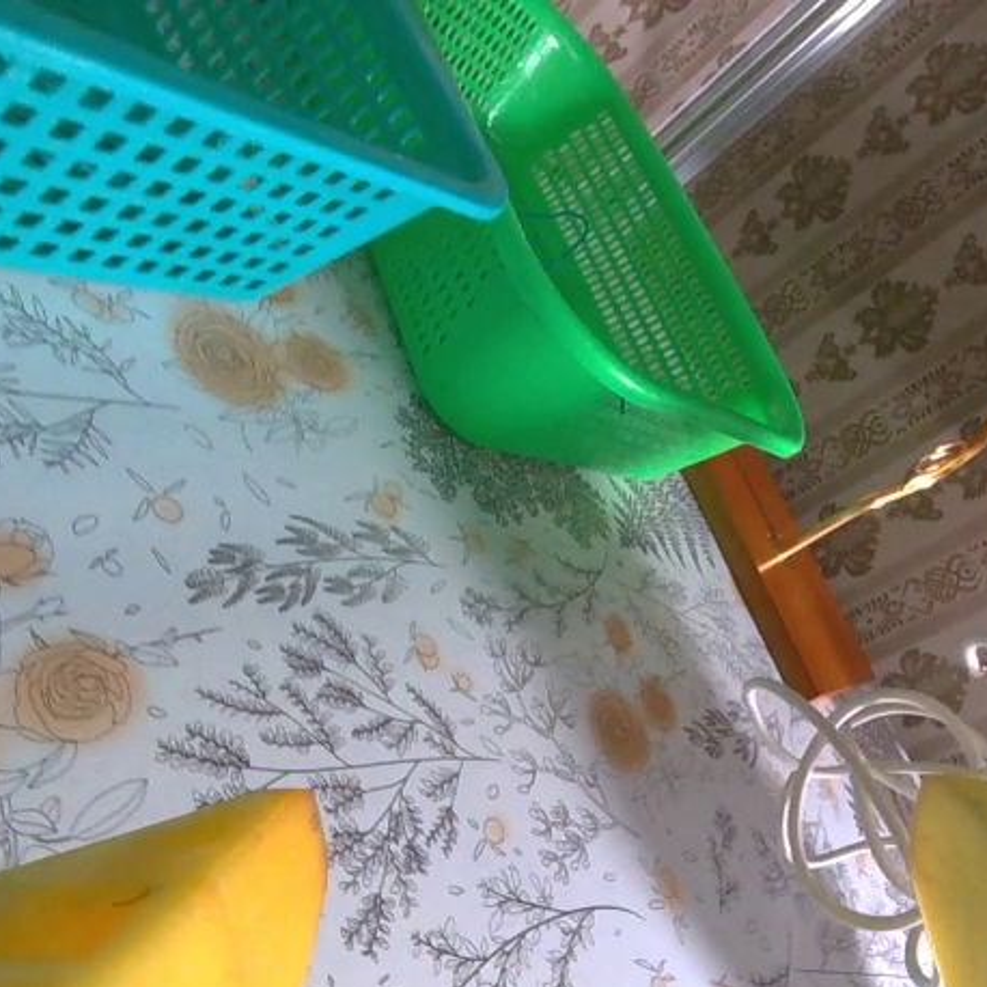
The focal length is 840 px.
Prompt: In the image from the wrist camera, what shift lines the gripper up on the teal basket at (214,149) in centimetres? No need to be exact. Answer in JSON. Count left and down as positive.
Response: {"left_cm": 11, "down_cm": -6}

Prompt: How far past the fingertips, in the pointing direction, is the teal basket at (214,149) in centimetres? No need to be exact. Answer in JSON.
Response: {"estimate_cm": 17}

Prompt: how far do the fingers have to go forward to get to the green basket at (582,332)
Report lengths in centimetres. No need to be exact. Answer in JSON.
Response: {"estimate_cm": 24}

